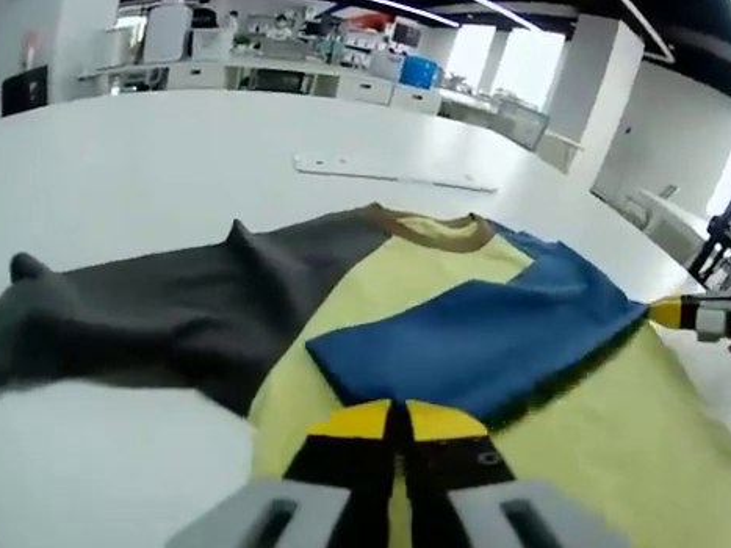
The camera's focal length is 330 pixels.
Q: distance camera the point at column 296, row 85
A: 2.75 meters
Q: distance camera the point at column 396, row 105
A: 2.20 meters
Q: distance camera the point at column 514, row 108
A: 2.32 meters
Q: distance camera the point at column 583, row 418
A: 0.16 meters
